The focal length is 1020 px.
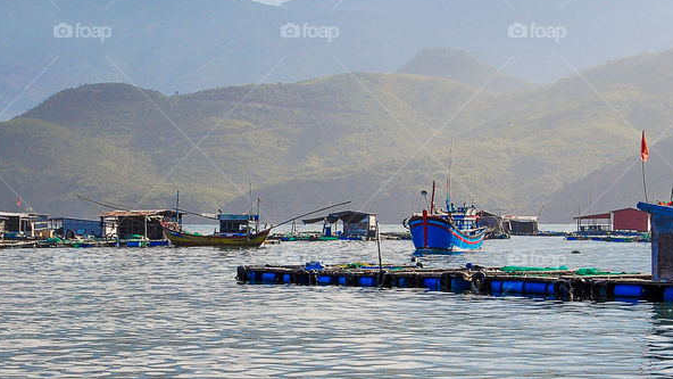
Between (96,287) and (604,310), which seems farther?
(96,287)

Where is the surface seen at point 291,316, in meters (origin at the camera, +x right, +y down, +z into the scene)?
(-1.96, 5.57, 44.44)

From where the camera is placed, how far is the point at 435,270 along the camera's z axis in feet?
200

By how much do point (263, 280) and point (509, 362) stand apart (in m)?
37.4

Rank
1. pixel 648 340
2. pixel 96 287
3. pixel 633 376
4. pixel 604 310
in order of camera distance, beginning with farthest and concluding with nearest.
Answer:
1. pixel 96 287
2. pixel 604 310
3. pixel 648 340
4. pixel 633 376

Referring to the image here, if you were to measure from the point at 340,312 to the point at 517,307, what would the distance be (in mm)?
8445

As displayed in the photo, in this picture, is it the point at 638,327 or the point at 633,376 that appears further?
the point at 638,327

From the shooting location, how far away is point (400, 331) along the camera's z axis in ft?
126

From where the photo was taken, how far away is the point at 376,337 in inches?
1436

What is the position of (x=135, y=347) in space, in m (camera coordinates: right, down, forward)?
(-6.71, 5.28, 33.74)

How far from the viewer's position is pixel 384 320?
42632 millimetres

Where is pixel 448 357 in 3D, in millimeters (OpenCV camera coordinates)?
(3409, 5132, 31174)

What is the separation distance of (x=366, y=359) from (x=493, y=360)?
3.79 metres

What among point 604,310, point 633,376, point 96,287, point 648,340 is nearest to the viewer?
point 633,376

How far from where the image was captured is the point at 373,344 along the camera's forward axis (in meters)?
34.5

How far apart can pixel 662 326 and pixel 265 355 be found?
55.5 feet

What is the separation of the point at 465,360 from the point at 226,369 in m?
7.22

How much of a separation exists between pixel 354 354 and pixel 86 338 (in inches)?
418

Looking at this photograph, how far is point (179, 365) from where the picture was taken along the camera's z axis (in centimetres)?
2940

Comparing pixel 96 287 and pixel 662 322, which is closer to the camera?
pixel 662 322

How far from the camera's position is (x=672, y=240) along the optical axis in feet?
162

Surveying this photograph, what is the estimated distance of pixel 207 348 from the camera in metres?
33.5

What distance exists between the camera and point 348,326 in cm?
4037
